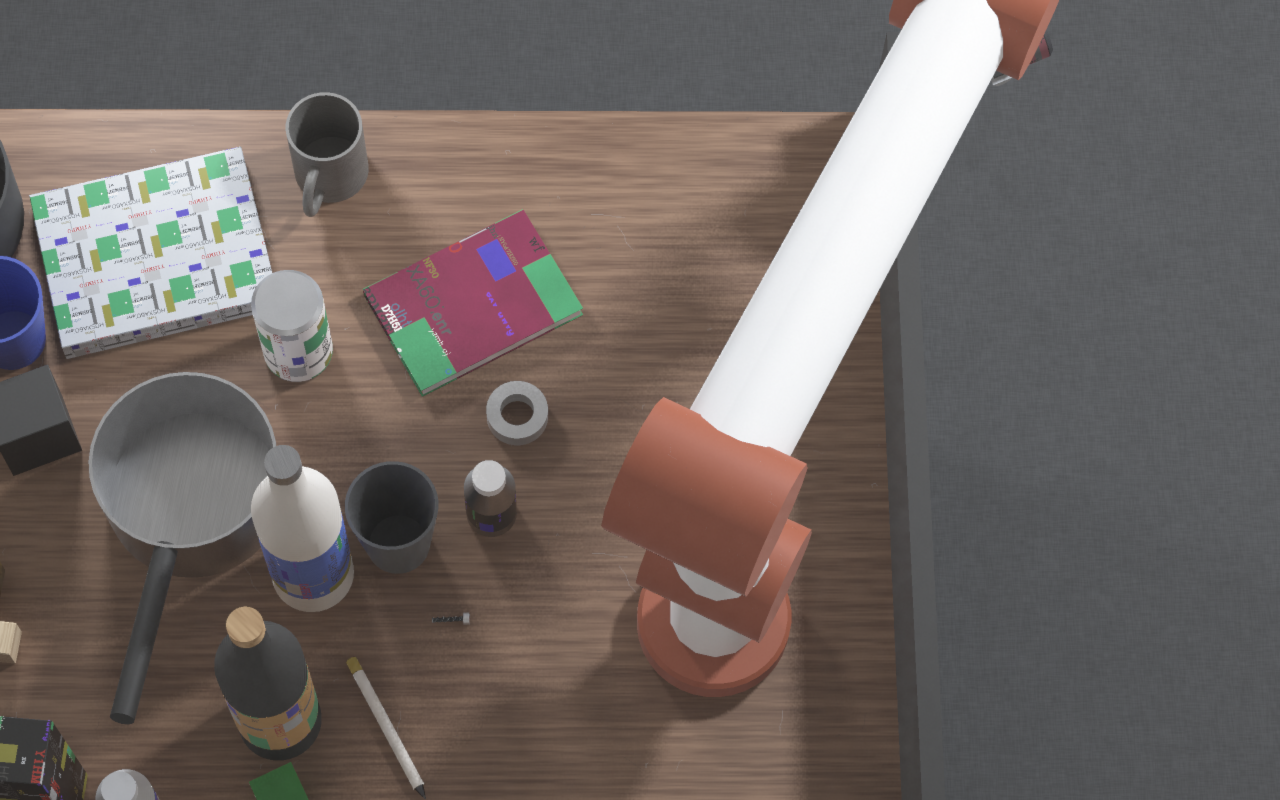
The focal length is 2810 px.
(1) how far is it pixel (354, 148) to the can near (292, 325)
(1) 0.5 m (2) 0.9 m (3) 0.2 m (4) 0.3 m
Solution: 3
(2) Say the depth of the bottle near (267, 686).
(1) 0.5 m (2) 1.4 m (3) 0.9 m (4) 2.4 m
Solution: 4
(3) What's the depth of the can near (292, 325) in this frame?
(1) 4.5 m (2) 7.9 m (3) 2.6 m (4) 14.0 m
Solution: 3
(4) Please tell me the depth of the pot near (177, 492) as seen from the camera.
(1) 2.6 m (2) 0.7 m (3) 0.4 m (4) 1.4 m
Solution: 1
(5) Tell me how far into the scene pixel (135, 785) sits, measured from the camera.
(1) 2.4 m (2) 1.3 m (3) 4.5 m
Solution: 1
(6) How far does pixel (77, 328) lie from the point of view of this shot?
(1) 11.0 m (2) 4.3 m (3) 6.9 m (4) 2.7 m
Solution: 4
